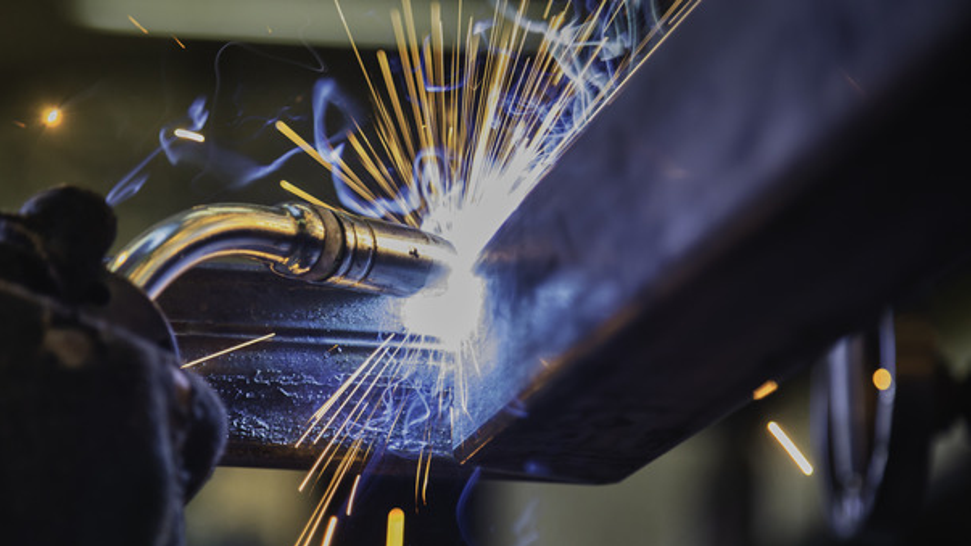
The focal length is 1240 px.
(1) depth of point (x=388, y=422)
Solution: 0.569 m
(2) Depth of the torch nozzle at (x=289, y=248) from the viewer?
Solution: 0.527 m
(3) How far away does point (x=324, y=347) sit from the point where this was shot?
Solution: 0.582 m
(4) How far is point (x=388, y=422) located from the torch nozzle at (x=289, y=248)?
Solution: 0.098 m
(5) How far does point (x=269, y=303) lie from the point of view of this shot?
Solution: 0.579 m
